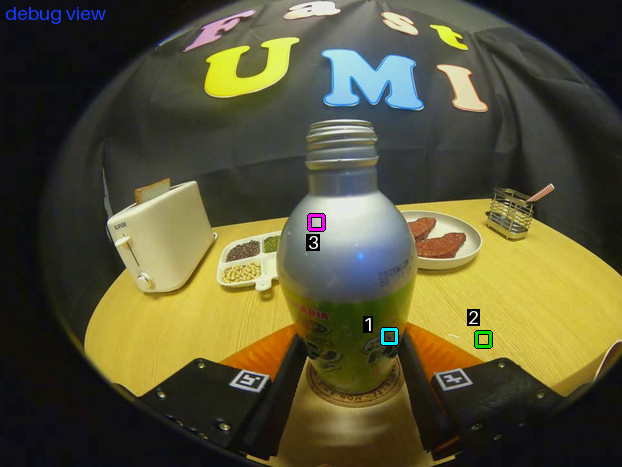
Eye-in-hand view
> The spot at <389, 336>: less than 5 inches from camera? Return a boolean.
true
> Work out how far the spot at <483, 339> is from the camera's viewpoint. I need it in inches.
5
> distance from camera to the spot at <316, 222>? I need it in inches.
3
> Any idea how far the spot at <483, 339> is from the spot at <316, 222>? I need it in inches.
9
